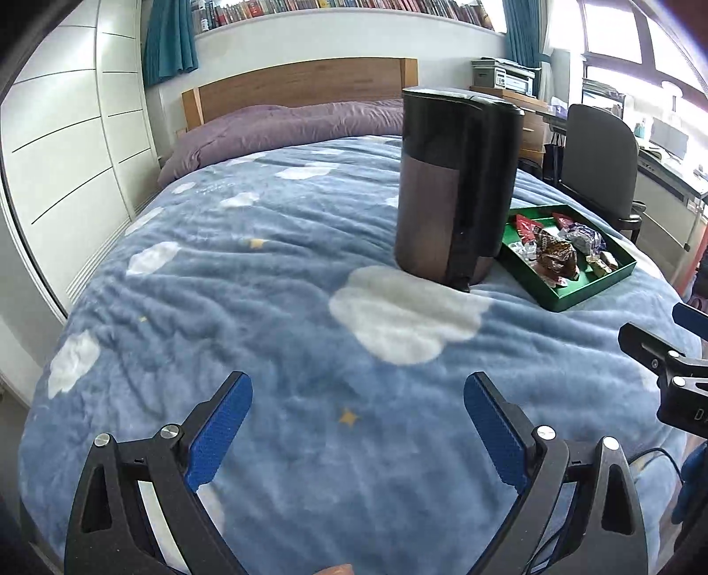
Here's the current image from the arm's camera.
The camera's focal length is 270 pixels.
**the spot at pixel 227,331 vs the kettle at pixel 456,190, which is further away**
My answer is the spot at pixel 227,331.

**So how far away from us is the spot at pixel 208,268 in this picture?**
Close to 37.5 cm.

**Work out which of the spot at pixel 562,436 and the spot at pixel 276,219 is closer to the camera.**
The spot at pixel 562,436 is the nearer one.

